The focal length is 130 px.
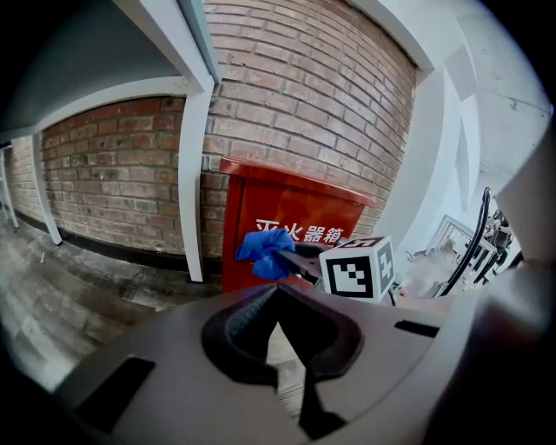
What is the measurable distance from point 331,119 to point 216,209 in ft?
1.739

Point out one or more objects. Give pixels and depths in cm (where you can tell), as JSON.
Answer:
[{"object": "brick wall", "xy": [305, 88]}, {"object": "cloth", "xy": [265, 251], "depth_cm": 24.9}, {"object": "box", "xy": [287, 214], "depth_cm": 25.7}, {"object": "white post", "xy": [193, 174], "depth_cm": 31.1}]

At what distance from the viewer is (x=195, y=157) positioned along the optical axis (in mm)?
301

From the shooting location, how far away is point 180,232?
44.9 cm

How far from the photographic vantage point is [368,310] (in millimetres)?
53

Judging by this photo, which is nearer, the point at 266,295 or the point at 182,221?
the point at 266,295

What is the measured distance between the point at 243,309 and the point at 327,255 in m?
0.119

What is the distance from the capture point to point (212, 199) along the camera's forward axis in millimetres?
424

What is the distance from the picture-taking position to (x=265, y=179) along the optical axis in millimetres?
208

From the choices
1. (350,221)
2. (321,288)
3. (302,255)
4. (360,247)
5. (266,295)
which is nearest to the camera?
(266,295)

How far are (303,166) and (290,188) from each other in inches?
10.54

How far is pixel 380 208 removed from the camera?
0.672m

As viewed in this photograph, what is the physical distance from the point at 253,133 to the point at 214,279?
24.09 inches

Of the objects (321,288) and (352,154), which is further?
(352,154)

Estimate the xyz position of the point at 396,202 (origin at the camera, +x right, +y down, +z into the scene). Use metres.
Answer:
(0.690, -0.113, 0.605)

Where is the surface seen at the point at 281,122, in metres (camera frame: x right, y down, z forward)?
(0.014, -0.316, 0.363)

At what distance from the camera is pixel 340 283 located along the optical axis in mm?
142

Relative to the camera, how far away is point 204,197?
0.414 meters
